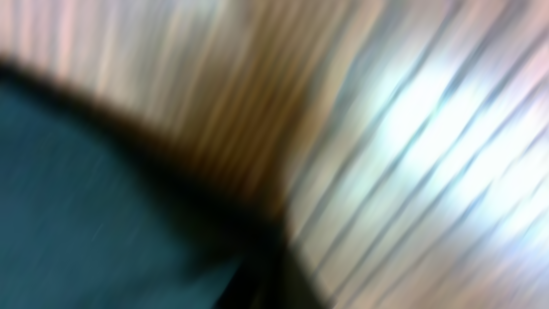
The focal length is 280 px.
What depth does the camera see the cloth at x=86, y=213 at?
Approximately 0.093 meters.
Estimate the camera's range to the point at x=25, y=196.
0.091 meters.
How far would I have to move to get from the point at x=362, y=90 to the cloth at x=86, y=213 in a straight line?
Around 0.096 meters, point to point.
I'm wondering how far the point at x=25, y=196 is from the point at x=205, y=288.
About 0.069 meters.
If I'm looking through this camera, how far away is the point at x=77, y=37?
It's 0.069 meters away.
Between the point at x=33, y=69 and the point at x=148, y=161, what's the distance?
Close to 0.037 meters.
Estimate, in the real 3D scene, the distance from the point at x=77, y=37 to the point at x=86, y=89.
0.013 meters
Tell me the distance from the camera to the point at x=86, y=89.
The camera is 0.075 meters from the point at x=86, y=89.
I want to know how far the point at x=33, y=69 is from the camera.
Somewhere near 0.073 meters.
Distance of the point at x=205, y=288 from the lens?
Close to 0.105 meters.
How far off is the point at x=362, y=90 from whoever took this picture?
Estimated at 0.072 meters.
